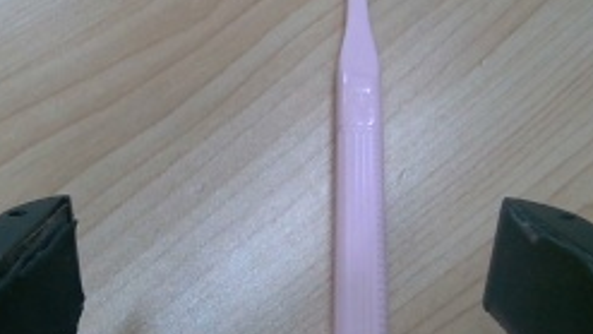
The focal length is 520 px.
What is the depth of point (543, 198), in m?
0.142
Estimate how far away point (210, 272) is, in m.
0.132
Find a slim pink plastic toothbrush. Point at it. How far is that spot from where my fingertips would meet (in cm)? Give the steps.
Where the fingertips would meet: pixel (298, 242), depth ~ 11.2 cm
Slim pink plastic toothbrush: pixel (361, 258), depth ~ 13.3 cm
Ahead = object depth - fingertip depth = 13.3 - 11.2 = 2.1 cm
Right of the fingertips ~ 1.8 cm
Down from the fingertips ~ 0.4 cm
Total distance = sqrt(ahead**2 + right**2 + down**2) = sqrt(2.1**2 + 1.8**2 + 0.4**2) = 2.8 cm
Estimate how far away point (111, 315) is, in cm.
12.7
